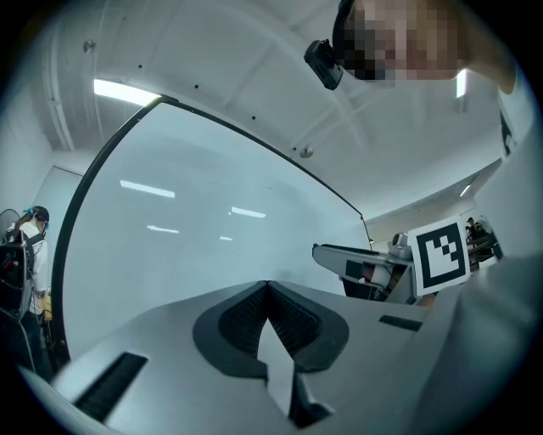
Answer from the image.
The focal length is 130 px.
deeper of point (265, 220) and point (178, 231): Point (265, 220)
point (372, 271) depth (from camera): 4.7 in
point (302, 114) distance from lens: 70.7 in
